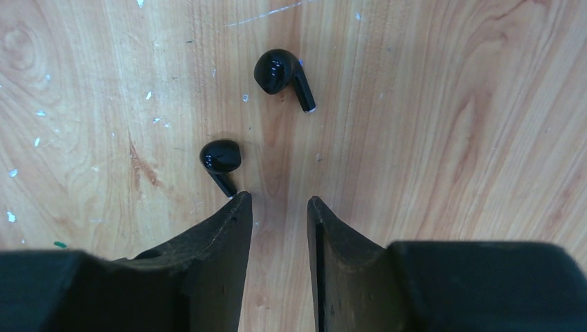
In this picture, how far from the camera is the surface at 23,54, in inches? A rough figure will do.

4 in

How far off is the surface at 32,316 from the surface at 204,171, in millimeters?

116 mm

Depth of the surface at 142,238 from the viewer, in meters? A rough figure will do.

0.16 m

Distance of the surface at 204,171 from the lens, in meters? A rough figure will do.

0.14 m

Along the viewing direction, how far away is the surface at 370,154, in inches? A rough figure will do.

6 in

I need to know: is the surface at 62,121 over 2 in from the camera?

Yes

